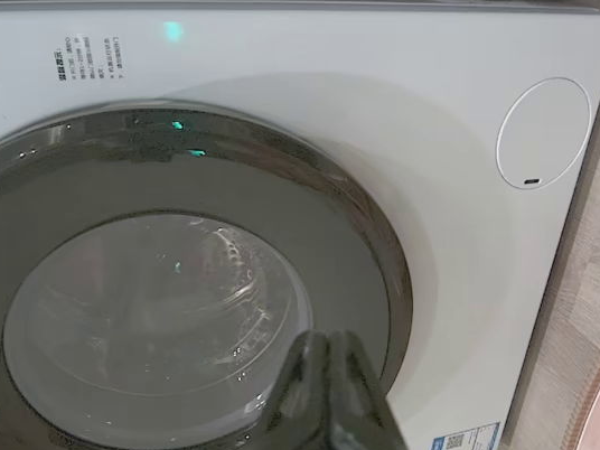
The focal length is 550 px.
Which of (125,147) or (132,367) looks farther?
(132,367)

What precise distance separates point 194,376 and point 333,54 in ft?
1.240

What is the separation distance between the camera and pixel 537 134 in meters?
0.567

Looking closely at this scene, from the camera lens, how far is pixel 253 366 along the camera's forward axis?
2.072 ft

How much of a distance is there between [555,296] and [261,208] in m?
0.423

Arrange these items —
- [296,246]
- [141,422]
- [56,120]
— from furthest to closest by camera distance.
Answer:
[141,422] → [296,246] → [56,120]

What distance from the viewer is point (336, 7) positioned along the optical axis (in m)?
0.470

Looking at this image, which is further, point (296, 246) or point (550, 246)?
point (550, 246)

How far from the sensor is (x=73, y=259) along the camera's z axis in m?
0.511

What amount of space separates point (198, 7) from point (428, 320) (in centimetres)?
41.2

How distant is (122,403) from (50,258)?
0.656 feet

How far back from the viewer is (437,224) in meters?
0.579

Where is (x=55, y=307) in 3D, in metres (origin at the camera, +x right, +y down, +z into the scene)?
(-0.235, 0.079, 0.536)

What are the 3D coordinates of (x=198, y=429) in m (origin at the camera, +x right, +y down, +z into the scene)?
(-0.118, 0.238, 0.636)

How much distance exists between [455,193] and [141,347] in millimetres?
367

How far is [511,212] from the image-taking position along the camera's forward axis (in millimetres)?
601

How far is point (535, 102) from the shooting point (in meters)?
0.550

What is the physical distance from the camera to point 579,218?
643 mm

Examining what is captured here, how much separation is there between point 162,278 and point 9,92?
215 mm

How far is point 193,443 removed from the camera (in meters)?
0.634

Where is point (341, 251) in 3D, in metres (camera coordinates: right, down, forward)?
(0.040, 0.025, 0.533)

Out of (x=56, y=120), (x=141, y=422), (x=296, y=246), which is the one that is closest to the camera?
(x=56, y=120)
